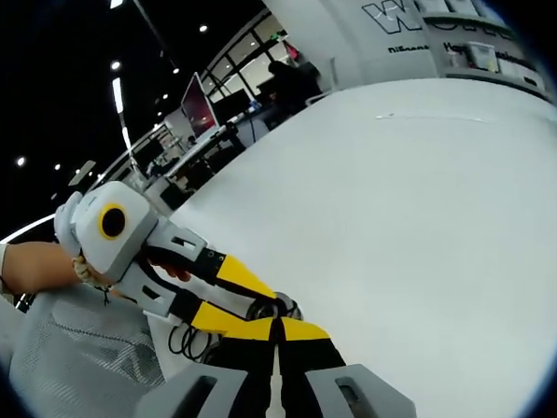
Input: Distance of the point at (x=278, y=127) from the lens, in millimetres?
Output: Close to 726 millimetres.
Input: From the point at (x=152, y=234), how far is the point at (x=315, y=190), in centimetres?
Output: It's about 20.1 centimetres.
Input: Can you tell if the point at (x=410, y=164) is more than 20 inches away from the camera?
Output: nope
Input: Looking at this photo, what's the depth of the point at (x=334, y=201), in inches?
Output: Estimated at 8.8 inches.
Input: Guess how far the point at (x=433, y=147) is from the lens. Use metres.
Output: Depth: 0.205 metres.
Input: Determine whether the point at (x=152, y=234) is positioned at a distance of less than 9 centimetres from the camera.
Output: nope
